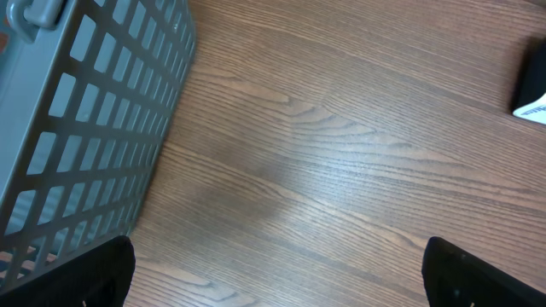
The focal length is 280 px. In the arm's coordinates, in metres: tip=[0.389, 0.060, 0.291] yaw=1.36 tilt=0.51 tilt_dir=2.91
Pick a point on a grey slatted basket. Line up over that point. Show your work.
Grey slatted basket: pixel (91, 89)
Going straight down, the gripper lands at: (270, 189)
Error right in the picture ≈ -0.122 m
Error up in the picture ≈ 0.081 m
Picture right, in the arm's axes = (cos(yaw), sin(yaw)) = (cos(1.36), sin(1.36)) = (0.209, 0.978)
Picture up, in the arm's axes = (-sin(yaw), cos(yaw)) = (-0.978, 0.209)
Move = error right * picture right + error up * picture up = -0.122 * (0.209, 0.978) + 0.081 * (-0.978, 0.209) = (-0.105, -0.102) m
New position = tip + move = (0.389, 0.060) + (-0.105, -0.102) = (0.284, -0.042) m
Distance to move = sqrt((-0.105)^2 + (-0.102)^2) = 0.146 m
Already lined up (within 0.02 m)? 0.146 >= 0.02, so no
